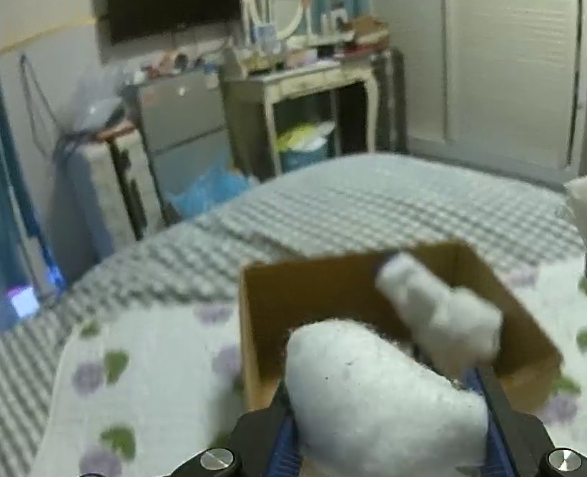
Question: Pixel (381,402) — depth? Report lengths in cm. Roughly is fine. Spell it out.
Answer: eight centimetres

Question: Pixel (43,308) — depth? Report lengths in cm. Roughly is fine. Spell it out.
Answer: fifty-four centimetres

Question: Pixel (496,438) — depth? Report lengths in cm. Roughly is fine. Spell it out.
Answer: eight centimetres

